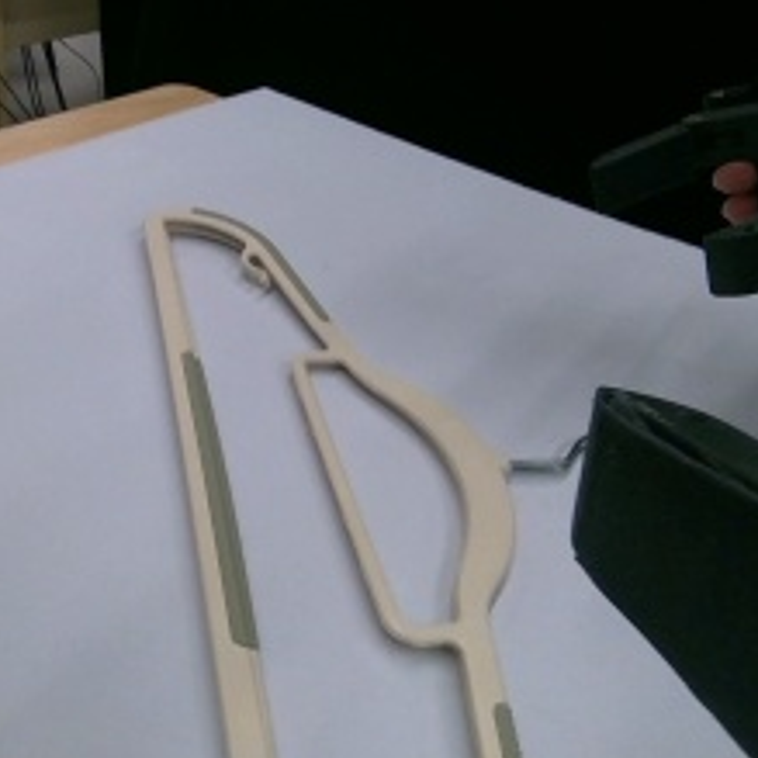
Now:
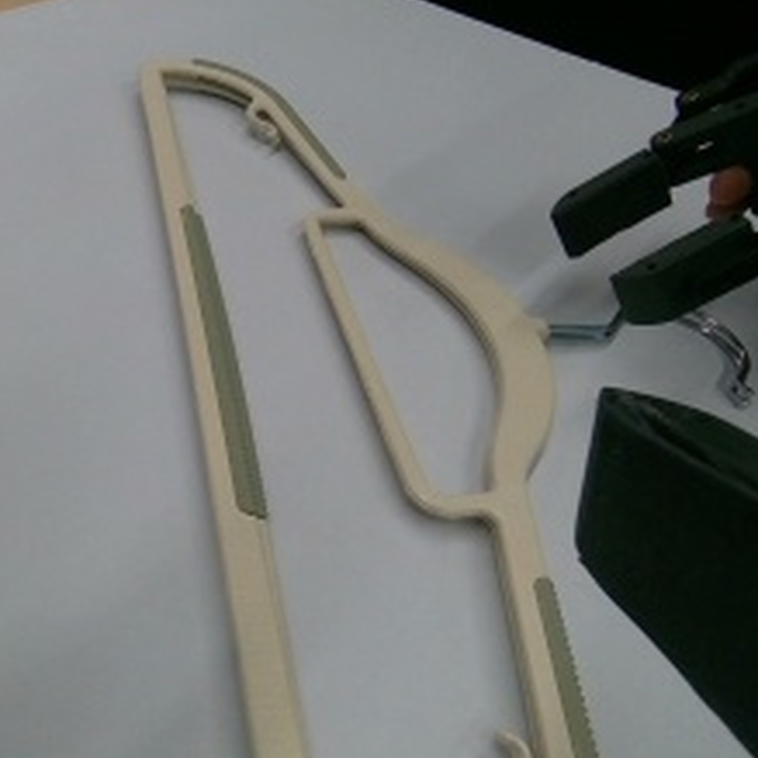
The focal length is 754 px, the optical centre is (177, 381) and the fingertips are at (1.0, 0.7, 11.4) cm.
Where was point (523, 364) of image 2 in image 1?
[486, 499]
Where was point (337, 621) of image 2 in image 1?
[319, 745]
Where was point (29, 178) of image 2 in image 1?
[46, 323]
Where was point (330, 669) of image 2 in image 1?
out of view
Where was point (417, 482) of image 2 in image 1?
[391, 613]
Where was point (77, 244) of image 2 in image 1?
[89, 387]
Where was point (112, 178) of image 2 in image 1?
[120, 322]
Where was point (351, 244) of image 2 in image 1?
[334, 383]
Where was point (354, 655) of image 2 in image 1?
out of view
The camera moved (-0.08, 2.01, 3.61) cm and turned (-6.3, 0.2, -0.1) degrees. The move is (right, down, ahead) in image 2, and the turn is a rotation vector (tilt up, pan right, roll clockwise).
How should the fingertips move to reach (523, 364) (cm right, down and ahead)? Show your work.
Same point in image 1: (486, 499)
Lens distortion: small
Without the rotation = (486, 499) rotated by (6.3, -0.2, 0.1) degrees = (479, 416)
Disparity in y = 416 - 364 = 52 px
Pixels from centre = 416 - 381 = 35 px
Depth = (focal length * move down - pixels from centre * move ahead) / disparity = (754 * 2.01 - 35 * 3.61) / 52 = (1515.54 - 126.35) / 52 = 1389.19 / 52 = 26.7 cm
Right of the camera = (x - centre x) * depth / focal length = (523 - 177) * 26.7 / 754 = 12.3 cm
Down from the camera = (y - centre y) * depth / focal length = (364 - 381) * 26.7 / 754 = -0.6 cm
From the fingertips = (right, down, depth) - fingertips = (12.3, -0.6, 26.7) - (1.0, 0.7, 11.4) = (11.3, -1.3, 15.3) cm
Is that point where the fingertips would close? no
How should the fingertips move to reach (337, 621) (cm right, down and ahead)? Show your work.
Same point in image 1: (319, 745)
Lens distortion: small
Without the rotation = (319, 745) rotated by (6.3, -0.2, 0.1) degrees = (309, 648)
Disparity in x = 309 - 337 = -28 px
Pixels from centre = 309 - 177 = 132 px
Depth = (focal length * move right - pixels from centre * move ahead) / disparity = (754 * (-0.08) - 132 * 3.61) / (-28) = (-60.32 - 476.52) / (-28) = -536.84 / (-28) = 19.2 cm
Right of the camera = (x - centre x) * depth / focal length = (337 - 177) * 19.2 / 754 = 4.1 cm
Down from the camera = (y - centre y) * depth / focal length = (621 - 381) * 19.2 / 754 = 6.1 cm
From the fingertips = (right, down, depth) - fingertips = (4.1, 6.1, 19.2) - (1.0, 0.7, 11.4) = (3.1, 5.4, 7.8) cm
Is that point where the fingertips would close? no
